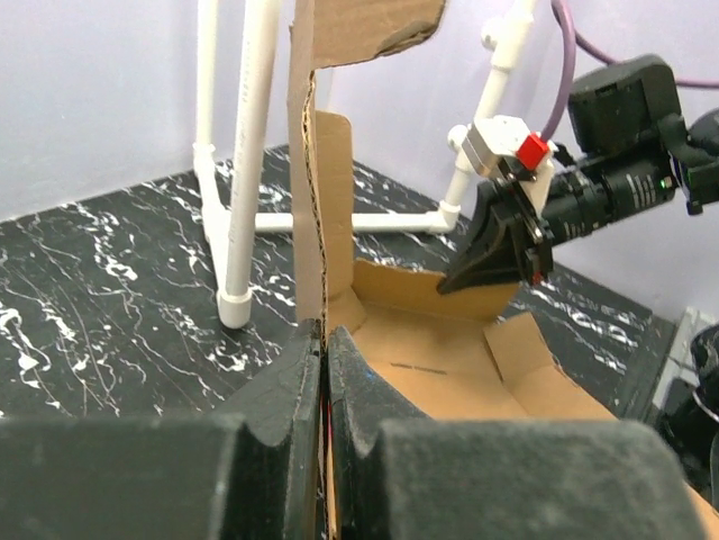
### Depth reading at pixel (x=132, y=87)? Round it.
67 cm

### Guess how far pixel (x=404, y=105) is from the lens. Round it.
91 cm

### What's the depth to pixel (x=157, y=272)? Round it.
59 cm

